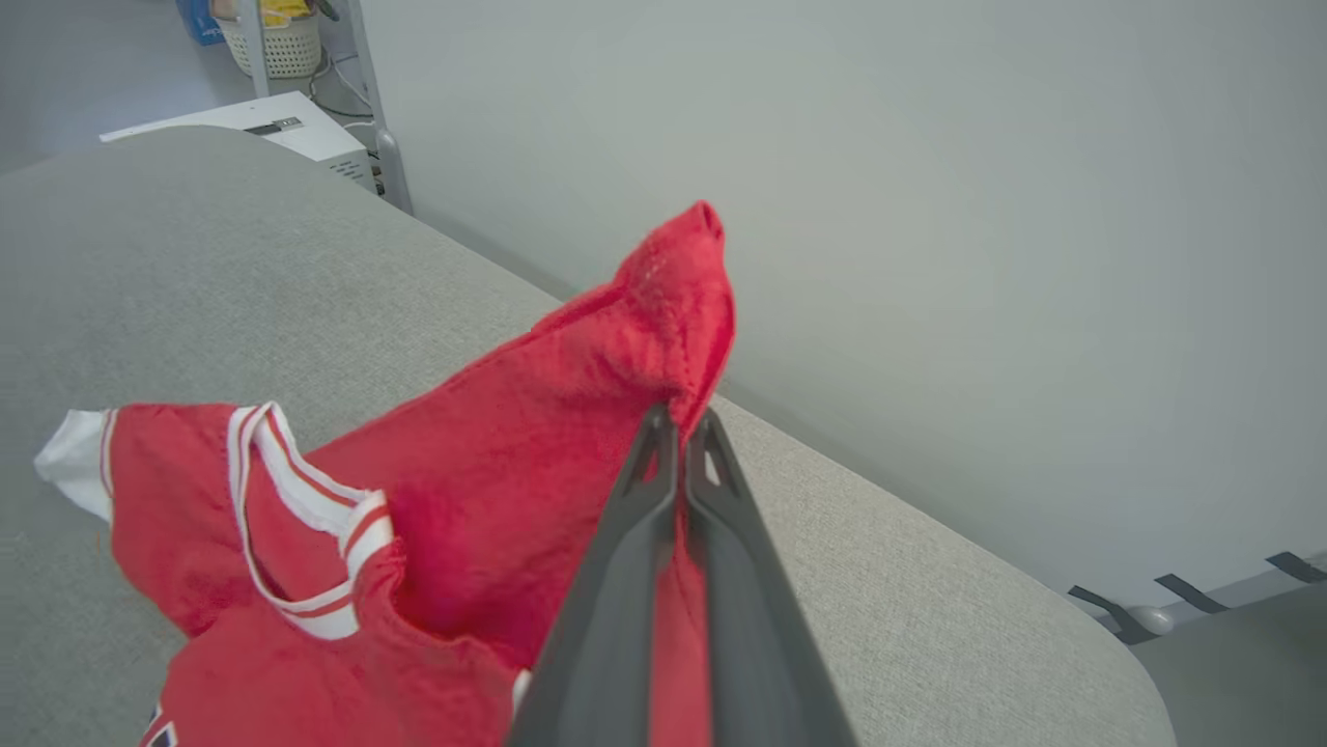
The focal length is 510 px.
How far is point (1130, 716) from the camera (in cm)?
32.9
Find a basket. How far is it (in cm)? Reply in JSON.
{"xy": [292, 45], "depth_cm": 124.1}
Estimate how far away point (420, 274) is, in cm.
44.3
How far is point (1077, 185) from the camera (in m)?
0.346
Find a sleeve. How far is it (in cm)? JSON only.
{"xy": [136, 463], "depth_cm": 23.3}
